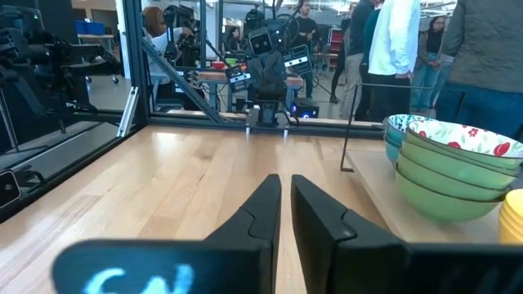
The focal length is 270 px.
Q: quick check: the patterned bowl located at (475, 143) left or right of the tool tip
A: Should be right.
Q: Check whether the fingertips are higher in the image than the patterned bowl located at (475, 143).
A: No.
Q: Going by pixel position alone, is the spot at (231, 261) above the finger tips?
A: No.
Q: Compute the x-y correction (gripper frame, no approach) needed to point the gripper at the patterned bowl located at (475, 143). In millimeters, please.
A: It's 268 mm right and 61 mm down in the gripper's frame.
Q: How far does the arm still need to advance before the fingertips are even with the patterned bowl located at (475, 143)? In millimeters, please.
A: Roughly 226 mm ahead of the tips.
